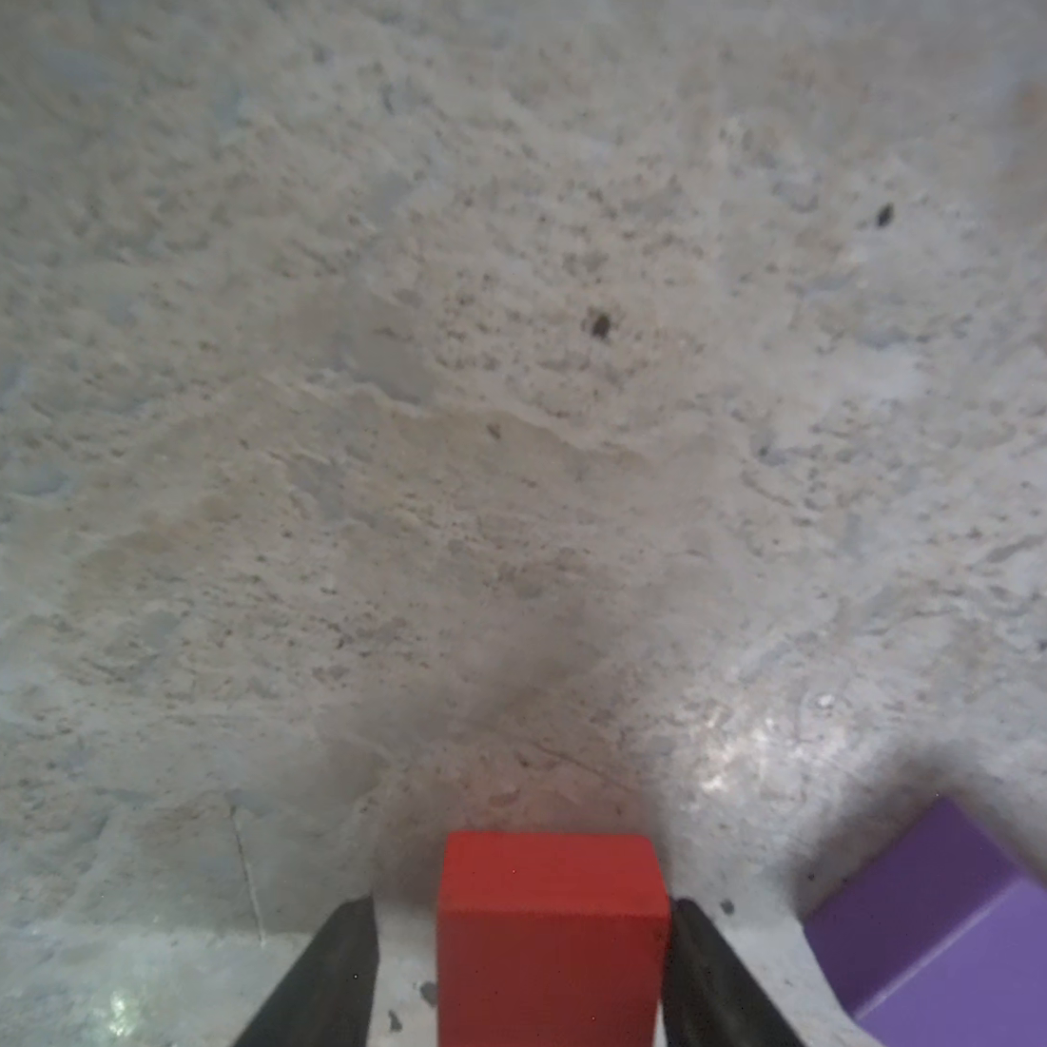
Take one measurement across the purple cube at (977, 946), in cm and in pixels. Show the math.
True span: about 3.0 cm
Opposite edges: (882, 1042), (1041, 883)
Span in the image = sqrt((1041 - 882)^2 + (1042 - 883)^2) = 225 px
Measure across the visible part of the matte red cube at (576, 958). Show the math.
True span: about 3.0 cm
Opposite edges: (437, 955), (664, 960)
Span in the image = sqrt((664 - 437)^2 + (960 - 955)^2) = 227 px
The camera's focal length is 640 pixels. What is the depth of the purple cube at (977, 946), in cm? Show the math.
Distance = focal length * true span / span in the image = 640 * 3.0 / 225 = 8.5 cm
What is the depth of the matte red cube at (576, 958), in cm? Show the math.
Distance = focal length * true span / span in the image = 640 * 3.0 / 227 = 8.5 cm
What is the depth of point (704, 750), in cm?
9.2
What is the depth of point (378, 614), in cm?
8.6
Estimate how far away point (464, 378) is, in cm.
7.7
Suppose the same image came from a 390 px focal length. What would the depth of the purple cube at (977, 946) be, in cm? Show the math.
Distance = focal length * true span / span in the image = 390 * 3.0 / 225 = 5.2 cm
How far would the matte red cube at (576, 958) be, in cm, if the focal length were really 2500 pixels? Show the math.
Distance = focal length * true span / span in the image = 2500 * 3.0 / 227 = 33.0 cm
